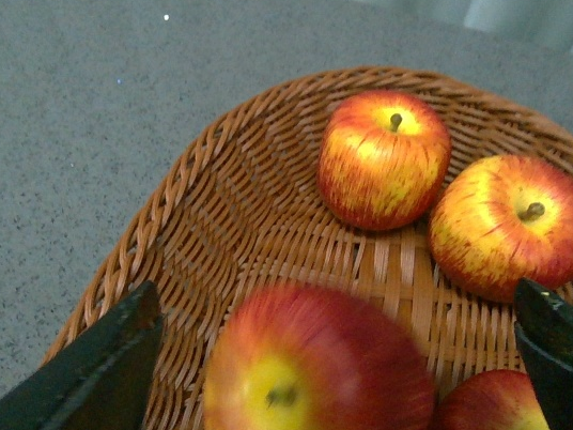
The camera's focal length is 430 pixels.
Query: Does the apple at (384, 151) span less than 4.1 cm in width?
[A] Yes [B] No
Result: [B]
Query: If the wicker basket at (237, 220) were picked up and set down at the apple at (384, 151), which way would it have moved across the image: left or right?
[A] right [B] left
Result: [A]
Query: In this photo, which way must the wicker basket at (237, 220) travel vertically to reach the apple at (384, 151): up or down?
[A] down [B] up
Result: [B]
